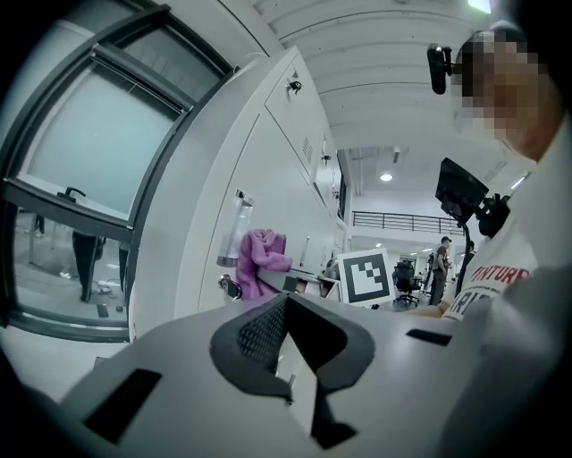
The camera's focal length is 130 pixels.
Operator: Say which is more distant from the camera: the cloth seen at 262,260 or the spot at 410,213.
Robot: The spot at 410,213.
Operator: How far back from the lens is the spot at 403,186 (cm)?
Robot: Roughly 527.6cm.
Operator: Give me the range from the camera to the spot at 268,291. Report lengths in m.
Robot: Roughly 0.190m.
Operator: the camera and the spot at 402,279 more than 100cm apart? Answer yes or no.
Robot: Yes.
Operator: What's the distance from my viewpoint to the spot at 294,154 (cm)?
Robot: Roughly 32.1cm.
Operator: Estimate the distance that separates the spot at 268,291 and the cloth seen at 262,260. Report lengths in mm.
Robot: Roughly 53mm.
